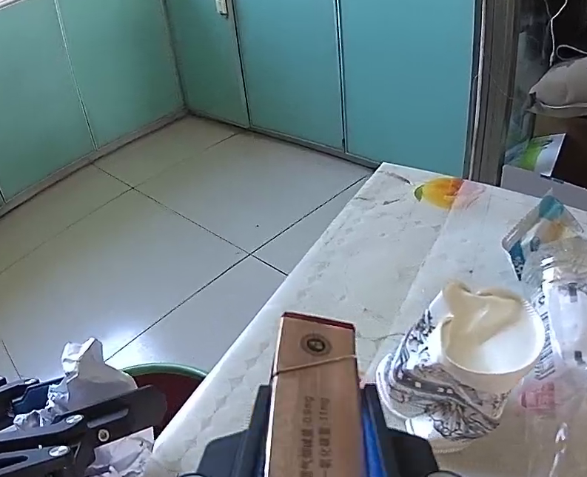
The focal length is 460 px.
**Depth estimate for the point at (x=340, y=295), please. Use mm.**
The depth is 295 millimetres.

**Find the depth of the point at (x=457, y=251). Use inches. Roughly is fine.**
12 inches or so.

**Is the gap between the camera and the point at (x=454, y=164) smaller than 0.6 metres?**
No

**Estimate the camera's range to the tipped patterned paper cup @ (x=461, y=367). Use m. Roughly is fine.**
Depth: 0.15 metres.

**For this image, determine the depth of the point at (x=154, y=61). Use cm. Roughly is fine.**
Maybe 165 centimetres.

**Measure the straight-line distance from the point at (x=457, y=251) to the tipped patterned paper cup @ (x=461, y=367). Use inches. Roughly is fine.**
About 7 inches, straight-line.

